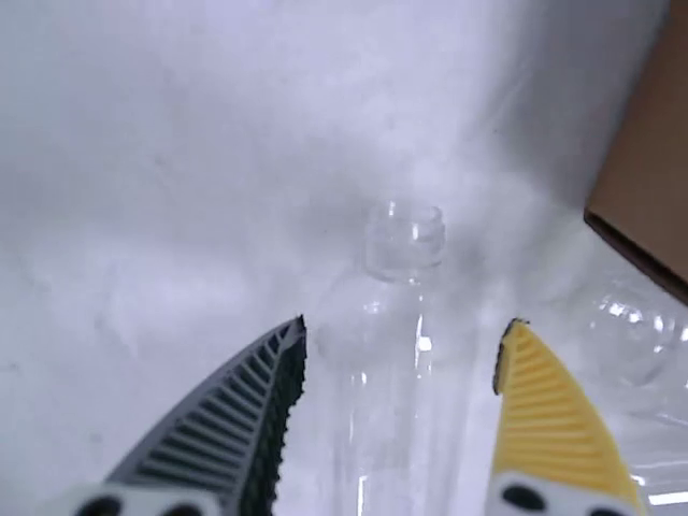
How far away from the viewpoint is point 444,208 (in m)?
0.14

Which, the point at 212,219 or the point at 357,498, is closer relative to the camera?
the point at 212,219

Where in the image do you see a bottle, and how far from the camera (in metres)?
(403, 240), 0.139 metres

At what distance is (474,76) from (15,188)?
12.5 cm

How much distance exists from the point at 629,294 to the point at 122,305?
0.15m

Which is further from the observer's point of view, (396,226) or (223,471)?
(396,226)

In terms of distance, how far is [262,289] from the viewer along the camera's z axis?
14.5 cm

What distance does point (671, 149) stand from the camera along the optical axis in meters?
0.10

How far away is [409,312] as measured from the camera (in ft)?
0.49

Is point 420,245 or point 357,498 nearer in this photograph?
point 420,245

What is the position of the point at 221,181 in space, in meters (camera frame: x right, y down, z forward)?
(-0.034, -0.021, 0.131)

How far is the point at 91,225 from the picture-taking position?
0.14 meters

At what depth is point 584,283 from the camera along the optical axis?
0.479ft

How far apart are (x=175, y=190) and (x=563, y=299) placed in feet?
0.39

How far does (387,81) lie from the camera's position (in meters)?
0.12

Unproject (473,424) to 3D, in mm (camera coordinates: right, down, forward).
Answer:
(44, 57, 167)

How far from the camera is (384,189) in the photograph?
133 millimetres

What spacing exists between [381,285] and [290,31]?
7.3cm
